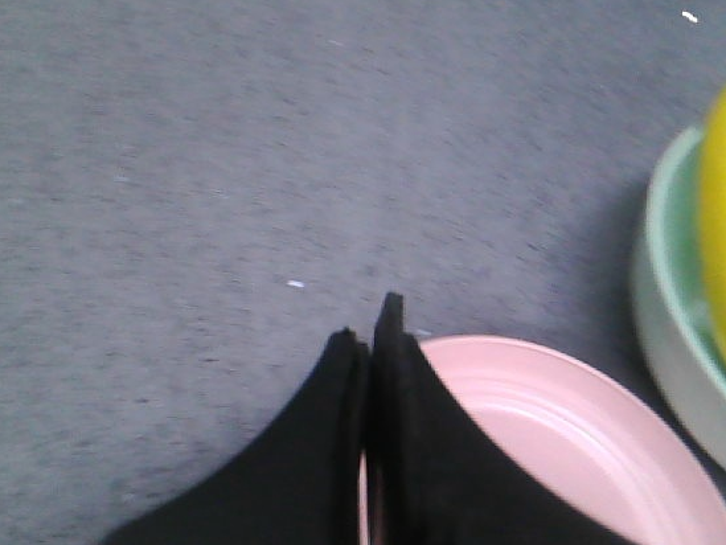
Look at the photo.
estimated 3D distance, the spot at pixel (639, 50) to the spot at pixel (560, 517): 48.1 cm
camera range to the spot at pixel (544, 266): 36.6 cm
which farther the spot at pixel (639, 50) or the spot at pixel (690, 229): the spot at pixel (639, 50)
camera-nearest of the spot at pixel (686, 29) and the spot at pixel (560, 517): the spot at pixel (560, 517)
the spot at pixel (310, 380) or the spot at pixel (560, 103) in front: the spot at pixel (310, 380)
range the spot at pixel (310, 380) to the spot at pixel (690, 229): 27.0 cm
